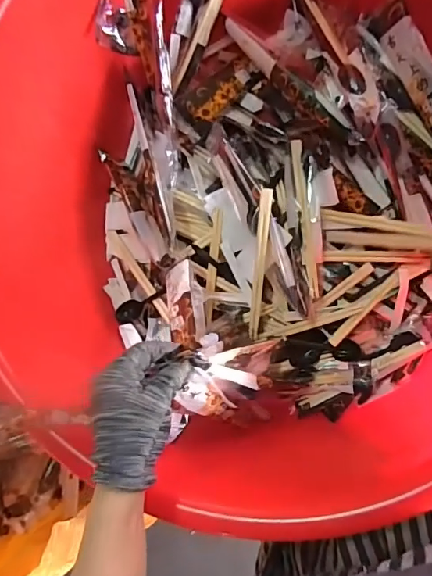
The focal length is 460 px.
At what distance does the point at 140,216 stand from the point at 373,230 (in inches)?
11.84

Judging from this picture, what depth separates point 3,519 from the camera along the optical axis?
0.800 metres

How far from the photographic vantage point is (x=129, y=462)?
0.370m

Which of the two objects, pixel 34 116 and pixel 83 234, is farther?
pixel 83 234

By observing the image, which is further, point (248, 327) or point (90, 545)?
point (248, 327)

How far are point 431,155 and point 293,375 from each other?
33.4 centimetres

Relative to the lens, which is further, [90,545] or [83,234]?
[83,234]

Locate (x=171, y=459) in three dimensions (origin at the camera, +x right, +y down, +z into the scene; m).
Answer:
(-0.046, 0.190, 0.501)

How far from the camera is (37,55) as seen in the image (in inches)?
23.35

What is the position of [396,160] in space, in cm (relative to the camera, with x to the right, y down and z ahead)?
(23.4, -16.1, 58.0)

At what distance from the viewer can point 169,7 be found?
575 millimetres

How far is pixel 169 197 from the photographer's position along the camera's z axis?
0.644 metres

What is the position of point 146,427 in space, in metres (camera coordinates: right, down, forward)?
(-0.054, 0.116, 0.380)

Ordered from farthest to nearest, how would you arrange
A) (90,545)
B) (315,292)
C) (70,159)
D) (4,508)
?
(4,508)
(70,159)
(315,292)
(90,545)

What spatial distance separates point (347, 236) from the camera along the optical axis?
1.901 ft

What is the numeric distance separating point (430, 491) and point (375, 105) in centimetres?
41.7

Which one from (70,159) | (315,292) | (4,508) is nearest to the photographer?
(315,292)

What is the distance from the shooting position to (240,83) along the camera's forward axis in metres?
0.611

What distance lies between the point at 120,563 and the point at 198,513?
9.5 cm

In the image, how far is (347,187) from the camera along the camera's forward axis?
58.9 centimetres

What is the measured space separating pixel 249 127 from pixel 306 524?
0.471 meters

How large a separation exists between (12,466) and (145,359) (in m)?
0.555

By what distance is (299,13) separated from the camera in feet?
1.993
